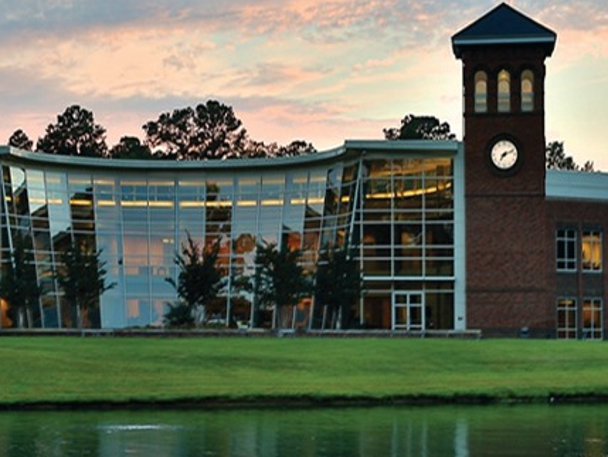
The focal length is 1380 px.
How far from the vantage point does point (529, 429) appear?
116 feet

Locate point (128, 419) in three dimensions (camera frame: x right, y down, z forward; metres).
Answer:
(-4.76, 5.16, 37.27)

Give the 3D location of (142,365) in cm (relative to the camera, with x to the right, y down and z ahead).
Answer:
(-573, 485, 4879)

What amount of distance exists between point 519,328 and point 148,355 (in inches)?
1253

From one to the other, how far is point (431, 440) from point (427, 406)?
37.6 ft

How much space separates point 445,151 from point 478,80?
14.5ft

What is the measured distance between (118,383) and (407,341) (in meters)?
20.3

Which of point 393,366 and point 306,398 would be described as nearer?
point 306,398

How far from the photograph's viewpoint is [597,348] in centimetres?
6098

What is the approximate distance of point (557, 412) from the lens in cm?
4176

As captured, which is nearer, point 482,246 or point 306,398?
point 306,398

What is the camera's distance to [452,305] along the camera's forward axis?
79.2 meters

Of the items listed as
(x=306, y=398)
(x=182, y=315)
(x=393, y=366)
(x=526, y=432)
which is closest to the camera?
(x=526, y=432)

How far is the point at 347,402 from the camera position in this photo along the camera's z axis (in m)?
43.7

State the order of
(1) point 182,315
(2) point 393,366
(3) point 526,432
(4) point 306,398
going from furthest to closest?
(1) point 182,315 → (2) point 393,366 → (4) point 306,398 → (3) point 526,432

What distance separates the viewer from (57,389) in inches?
1695

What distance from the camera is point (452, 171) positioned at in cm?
7953

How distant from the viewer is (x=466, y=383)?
48011mm

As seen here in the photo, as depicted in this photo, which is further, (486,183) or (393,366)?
(486,183)

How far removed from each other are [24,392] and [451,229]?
41062 millimetres

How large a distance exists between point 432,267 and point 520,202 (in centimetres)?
615

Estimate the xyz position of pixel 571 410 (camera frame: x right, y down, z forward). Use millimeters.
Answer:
(8045, 5478, 42495)

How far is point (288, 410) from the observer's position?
41138 mm
